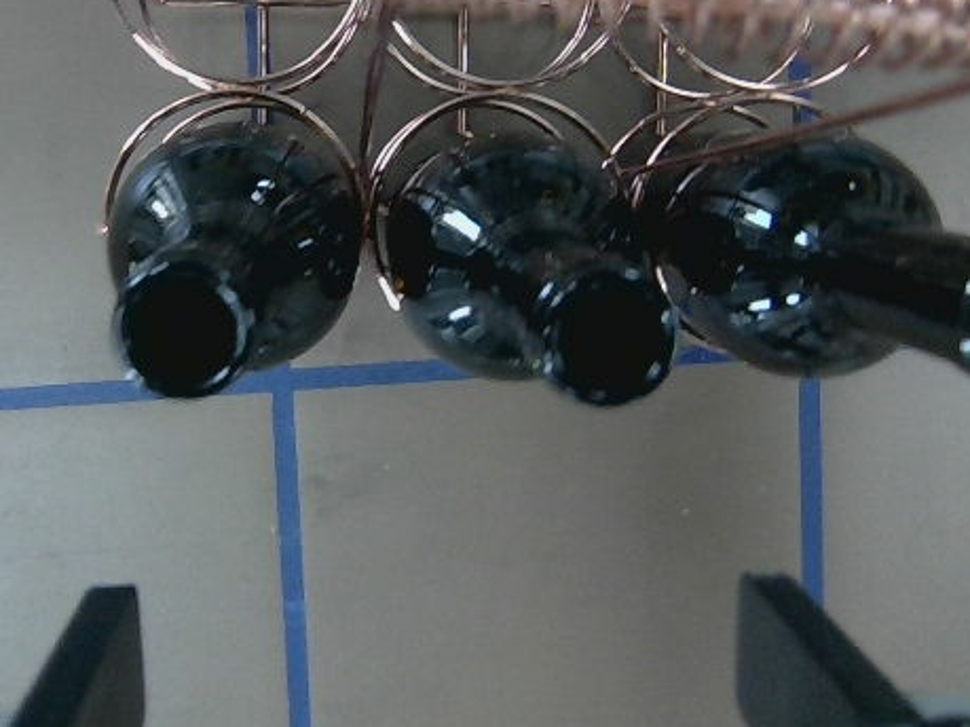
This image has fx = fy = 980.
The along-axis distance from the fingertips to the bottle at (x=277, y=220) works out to 9.3 centimeters.
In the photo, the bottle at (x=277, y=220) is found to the left of the gripper.
